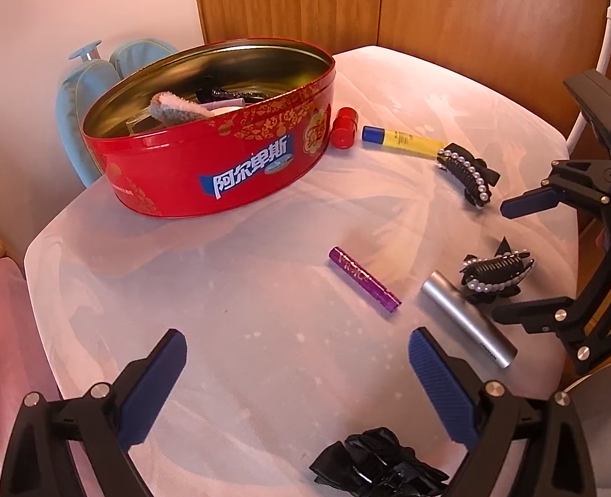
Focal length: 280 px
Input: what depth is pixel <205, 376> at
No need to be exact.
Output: The distance between the lens and pixel <205, 376> is 151 millimetres.
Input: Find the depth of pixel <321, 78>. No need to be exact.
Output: Pixel <321, 78> is at a depth of 193 millimetres.
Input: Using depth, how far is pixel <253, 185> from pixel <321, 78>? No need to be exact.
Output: The distance from pixel <253, 185> to pixel <321, 78> is 103 millimetres.
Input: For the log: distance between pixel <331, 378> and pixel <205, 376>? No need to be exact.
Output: Pixel <205, 376> lies at a distance from pixel <331, 378> of about 77 millimetres.
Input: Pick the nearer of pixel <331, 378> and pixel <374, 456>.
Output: Of pixel <331, 378> and pixel <374, 456>, the one in front from the camera's view is pixel <374, 456>.
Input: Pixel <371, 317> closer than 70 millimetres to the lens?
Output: No.
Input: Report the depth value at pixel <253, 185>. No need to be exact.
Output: The distance between the lens and pixel <253, 185> is 215 millimetres.
